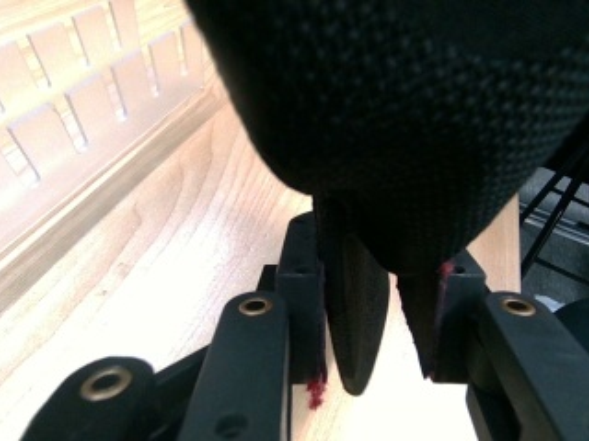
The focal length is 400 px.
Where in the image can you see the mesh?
(413, 111)

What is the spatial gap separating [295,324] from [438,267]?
3.1cm

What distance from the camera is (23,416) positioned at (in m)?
0.209

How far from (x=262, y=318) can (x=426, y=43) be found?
51mm

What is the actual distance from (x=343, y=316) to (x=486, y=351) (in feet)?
0.094

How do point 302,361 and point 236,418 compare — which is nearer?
point 236,418

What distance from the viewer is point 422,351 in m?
0.087

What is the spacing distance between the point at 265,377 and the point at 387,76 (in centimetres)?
4.6

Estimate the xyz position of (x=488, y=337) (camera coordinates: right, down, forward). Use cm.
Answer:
(3.5, 2.1, 6.8)

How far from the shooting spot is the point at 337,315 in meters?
0.084

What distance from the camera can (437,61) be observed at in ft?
0.177

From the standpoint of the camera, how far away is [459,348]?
0.081m

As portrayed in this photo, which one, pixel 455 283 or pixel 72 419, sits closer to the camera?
pixel 72 419

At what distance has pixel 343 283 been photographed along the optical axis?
0.081 m

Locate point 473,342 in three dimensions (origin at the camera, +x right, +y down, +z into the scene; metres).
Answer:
(0.035, 0.024, 0.076)

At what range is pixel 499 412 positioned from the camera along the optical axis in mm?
67

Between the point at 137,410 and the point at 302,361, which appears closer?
the point at 137,410

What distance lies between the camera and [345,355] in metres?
0.088
